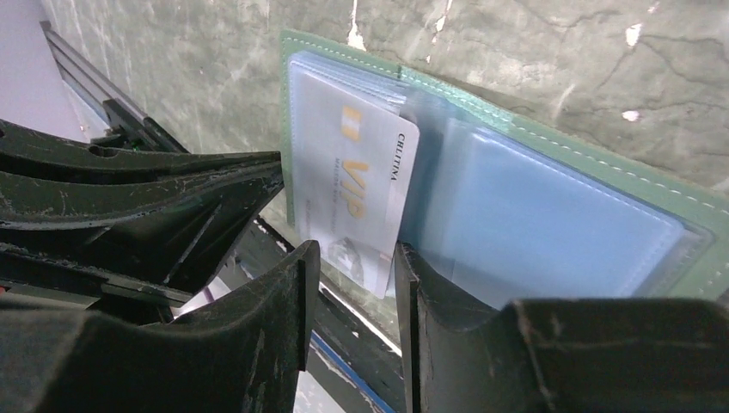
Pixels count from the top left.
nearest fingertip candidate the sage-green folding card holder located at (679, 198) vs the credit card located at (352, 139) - the credit card
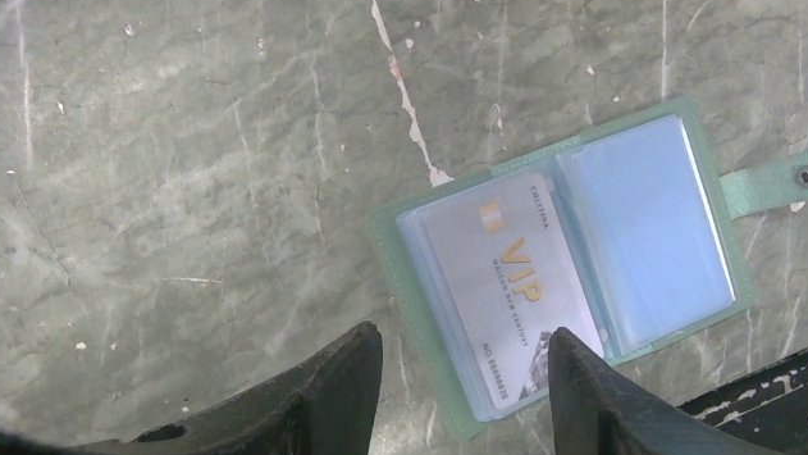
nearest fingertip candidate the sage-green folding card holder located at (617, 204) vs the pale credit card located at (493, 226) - the pale credit card
